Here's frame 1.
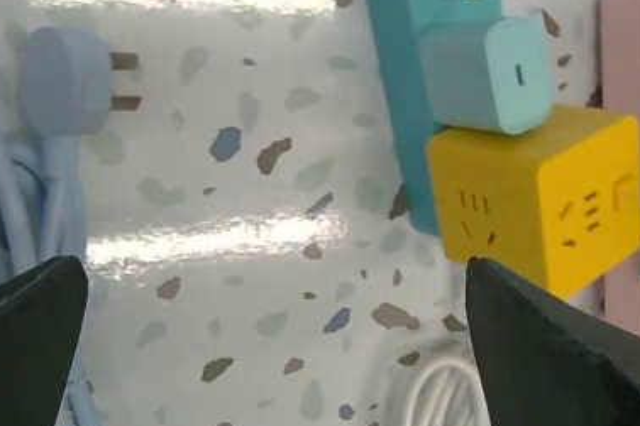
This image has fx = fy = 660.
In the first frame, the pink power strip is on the right.
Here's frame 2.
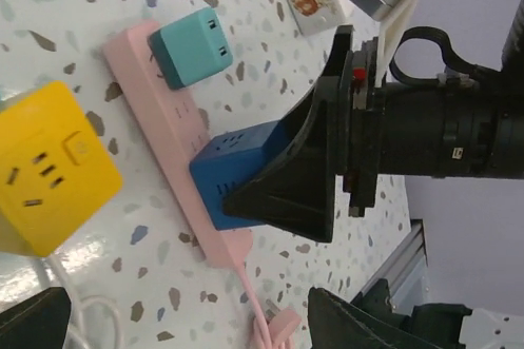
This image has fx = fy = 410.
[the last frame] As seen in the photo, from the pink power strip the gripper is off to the right.
